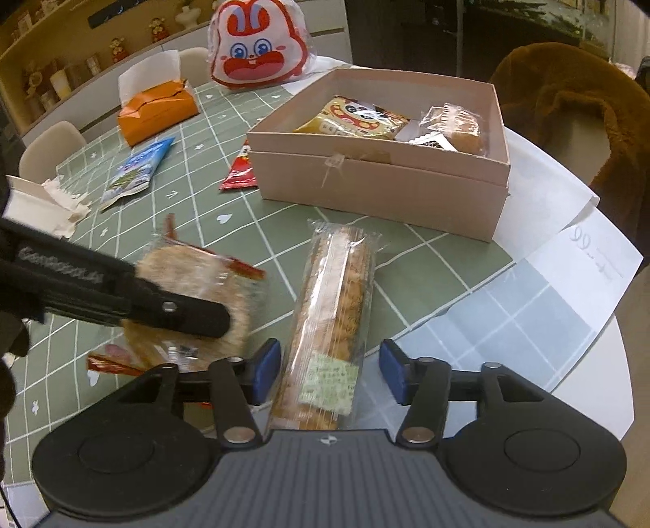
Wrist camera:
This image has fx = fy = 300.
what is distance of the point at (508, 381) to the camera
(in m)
Estimated at 0.074 m.
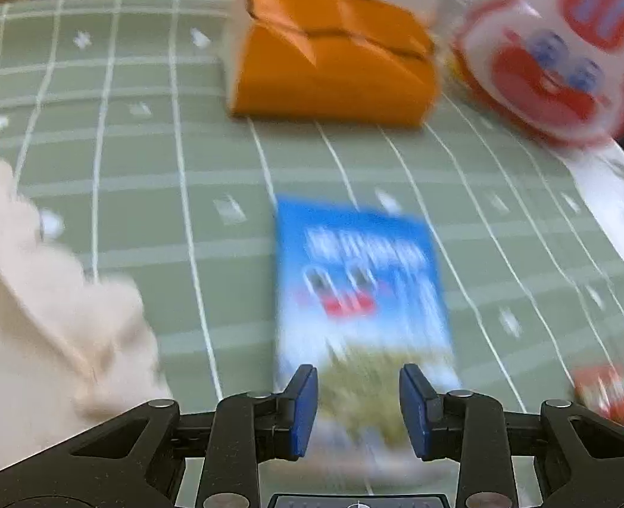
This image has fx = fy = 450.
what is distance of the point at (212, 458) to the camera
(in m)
Estimated at 0.074 m.
